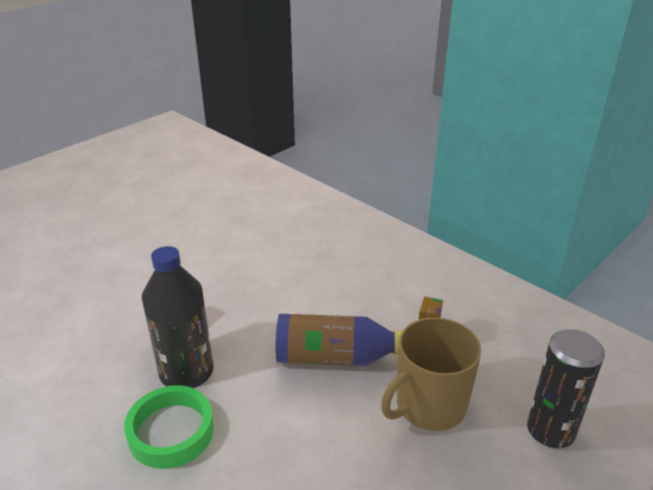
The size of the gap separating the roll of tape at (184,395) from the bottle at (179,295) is 0.5 inches.
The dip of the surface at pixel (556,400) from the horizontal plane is 90 deg.
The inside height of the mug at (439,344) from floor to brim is 3.4 inches.
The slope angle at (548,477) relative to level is 0 deg.
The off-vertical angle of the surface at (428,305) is 90 deg.
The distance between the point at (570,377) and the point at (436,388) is 5.3 inches.
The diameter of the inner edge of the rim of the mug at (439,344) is 3.3 inches.
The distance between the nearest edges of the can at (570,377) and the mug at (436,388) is 2.5 inches.
